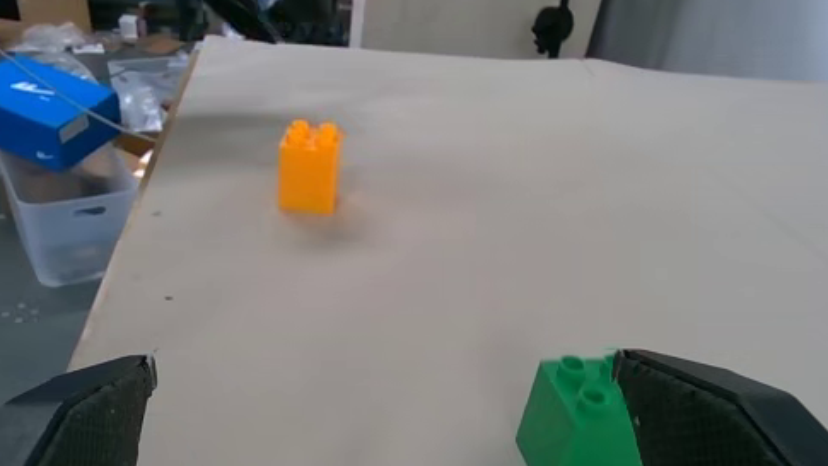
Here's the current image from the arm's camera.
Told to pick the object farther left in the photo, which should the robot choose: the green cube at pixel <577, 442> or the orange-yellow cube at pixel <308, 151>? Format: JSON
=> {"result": "the orange-yellow cube"}
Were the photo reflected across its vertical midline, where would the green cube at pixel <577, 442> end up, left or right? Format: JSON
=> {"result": "left"}
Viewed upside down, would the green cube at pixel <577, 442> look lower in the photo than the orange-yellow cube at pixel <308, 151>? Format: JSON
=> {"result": "no"}
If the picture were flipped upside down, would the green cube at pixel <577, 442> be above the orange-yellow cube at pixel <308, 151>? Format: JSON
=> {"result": "yes"}
